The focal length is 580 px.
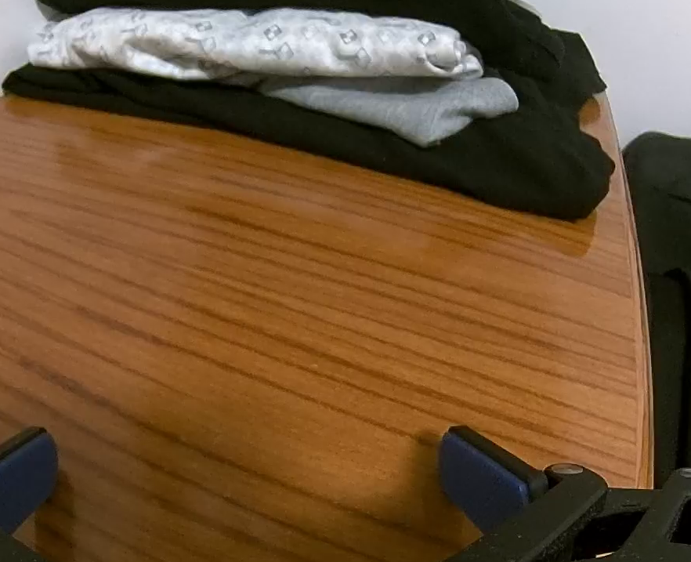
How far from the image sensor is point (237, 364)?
0.172 m

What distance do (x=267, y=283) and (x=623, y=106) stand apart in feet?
1.858

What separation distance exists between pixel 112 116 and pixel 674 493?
0.337m

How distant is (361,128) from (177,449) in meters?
0.203

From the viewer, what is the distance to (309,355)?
0.587ft

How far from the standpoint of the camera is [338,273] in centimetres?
21.6

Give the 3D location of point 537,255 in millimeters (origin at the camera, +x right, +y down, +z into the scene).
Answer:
(81, -11, 242)

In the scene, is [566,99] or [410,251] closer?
[410,251]

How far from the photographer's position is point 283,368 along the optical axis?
173mm

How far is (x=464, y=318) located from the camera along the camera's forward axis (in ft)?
0.667

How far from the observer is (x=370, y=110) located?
11.56 inches

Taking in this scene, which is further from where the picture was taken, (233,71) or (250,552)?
(233,71)

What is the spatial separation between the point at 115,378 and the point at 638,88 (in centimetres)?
63.5

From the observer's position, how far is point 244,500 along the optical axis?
135 millimetres

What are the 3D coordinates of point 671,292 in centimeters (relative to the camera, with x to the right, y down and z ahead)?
(29.0, 0.8, 47.0)

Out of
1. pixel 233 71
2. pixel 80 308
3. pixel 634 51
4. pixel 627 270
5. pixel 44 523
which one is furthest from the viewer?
pixel 634 51

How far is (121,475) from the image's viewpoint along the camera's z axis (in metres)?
0.135

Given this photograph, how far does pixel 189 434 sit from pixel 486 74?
25.3 cm

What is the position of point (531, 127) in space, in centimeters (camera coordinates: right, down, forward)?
(9.9, -7.9, 29.4)

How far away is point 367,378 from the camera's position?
0.175 metres

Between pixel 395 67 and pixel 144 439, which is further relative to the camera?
pixel 395 67

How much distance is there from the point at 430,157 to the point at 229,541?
0.673 feet

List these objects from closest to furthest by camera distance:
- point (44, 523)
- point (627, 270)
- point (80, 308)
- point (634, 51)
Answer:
point (44, 523), point (80, 308), point (627, 270), point (634, 51)
